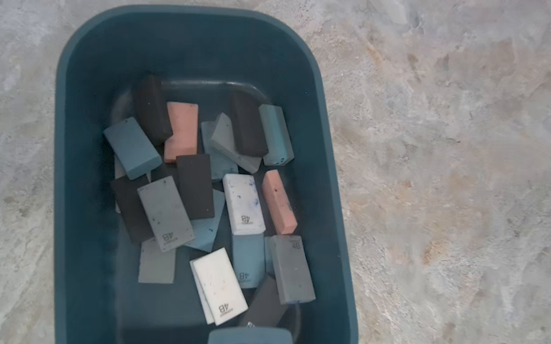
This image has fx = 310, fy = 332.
Please tell me the depth of the spot at pixel <467, 53> as seen from the camera. 0.353 meters.
How far away does the spot at pixel <498, 111> sit from the point where this was shot? 0.345 meters.
Range to the spot at pixel <453, 198>? 0.304 meters.
Please report the distance between the lens and the spot at pixel <478, 236>. 0.300 meters.
I'm wondering how far the spot at pixel <97, 146> is from the spot at pixel <469, 268>. 0.327 meters.
Which has more distance from the camera: the spot at pixel <97, 146> or the spot at pixel <469, 268>? The spot at pixel <469, 268>.
How far is the spot at pixel <498, 13> from me, looking through this camera? 0.380 meters.
Length of the straight line joining the spot at pixel <453, 198> and the spot at pixel <498, 13>? 0.219 meters.
